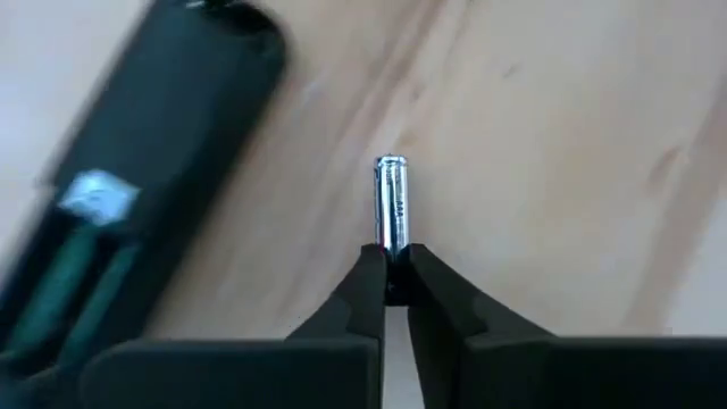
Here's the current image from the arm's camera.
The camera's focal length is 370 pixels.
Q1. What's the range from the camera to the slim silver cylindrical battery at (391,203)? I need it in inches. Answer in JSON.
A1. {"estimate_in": 4.0}

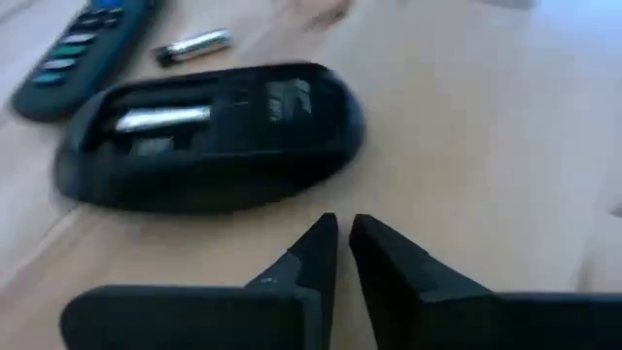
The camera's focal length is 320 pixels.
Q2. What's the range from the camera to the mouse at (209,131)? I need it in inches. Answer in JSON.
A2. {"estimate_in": 4.3}

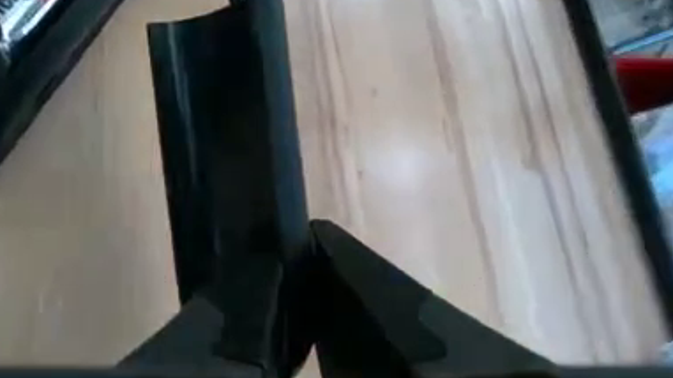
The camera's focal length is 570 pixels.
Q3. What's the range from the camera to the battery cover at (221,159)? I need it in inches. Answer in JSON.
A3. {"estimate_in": 4.0}

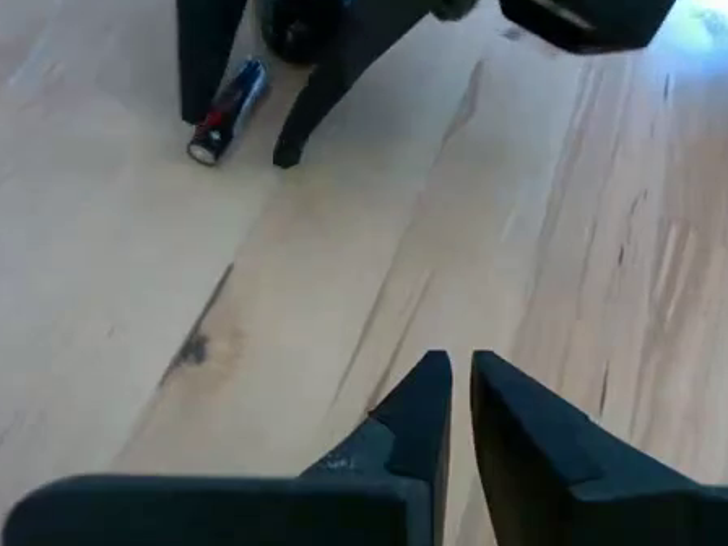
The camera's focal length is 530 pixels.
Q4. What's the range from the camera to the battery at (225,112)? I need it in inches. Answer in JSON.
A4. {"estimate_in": 7.0}

